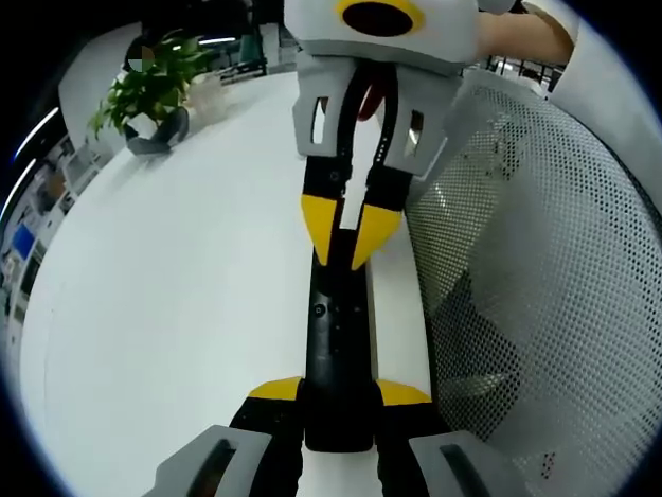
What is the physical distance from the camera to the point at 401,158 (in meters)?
0.115

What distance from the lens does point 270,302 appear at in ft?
0.533

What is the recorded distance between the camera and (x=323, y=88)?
101 millimetres

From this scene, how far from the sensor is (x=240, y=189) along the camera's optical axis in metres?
0.251

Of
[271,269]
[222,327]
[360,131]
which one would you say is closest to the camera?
[222,327]

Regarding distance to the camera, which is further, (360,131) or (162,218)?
(360,131)

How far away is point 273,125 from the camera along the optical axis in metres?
0.378

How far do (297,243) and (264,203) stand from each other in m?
0.070

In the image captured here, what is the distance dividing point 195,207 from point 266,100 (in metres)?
0.486

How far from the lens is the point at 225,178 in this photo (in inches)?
10.69

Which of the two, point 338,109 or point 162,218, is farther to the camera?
point 162,218

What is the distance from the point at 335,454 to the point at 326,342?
0.078m

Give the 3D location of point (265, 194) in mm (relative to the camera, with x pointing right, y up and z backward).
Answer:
(-74, 62, -241)

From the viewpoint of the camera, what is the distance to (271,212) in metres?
0.222

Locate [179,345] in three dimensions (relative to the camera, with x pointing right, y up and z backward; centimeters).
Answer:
(-12.6, -7.6, -13.9)

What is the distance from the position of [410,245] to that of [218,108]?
1.889 feet

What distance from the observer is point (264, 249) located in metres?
0.193

